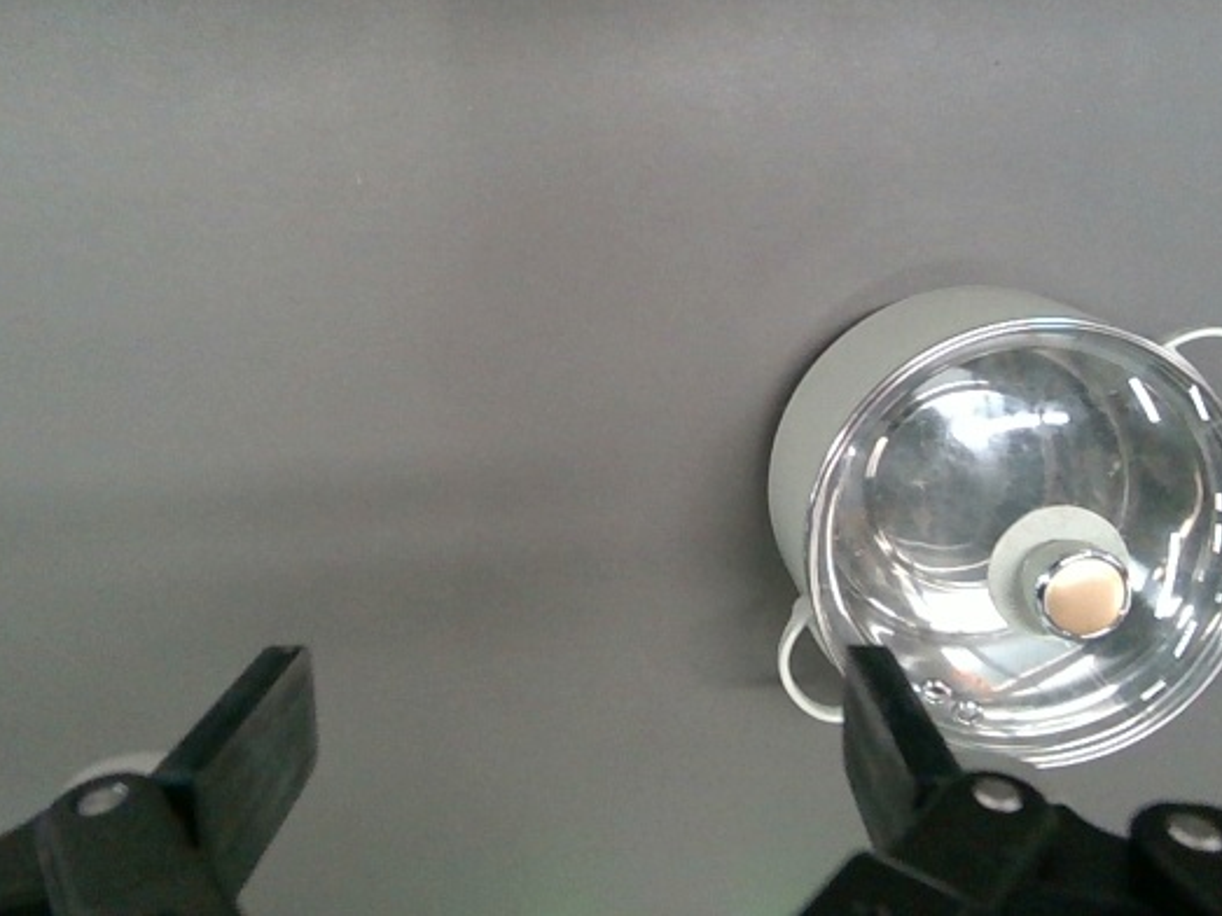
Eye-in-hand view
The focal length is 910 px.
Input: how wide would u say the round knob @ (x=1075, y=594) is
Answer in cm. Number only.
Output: 4.1
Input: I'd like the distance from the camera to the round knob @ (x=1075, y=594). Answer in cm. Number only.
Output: 42.0
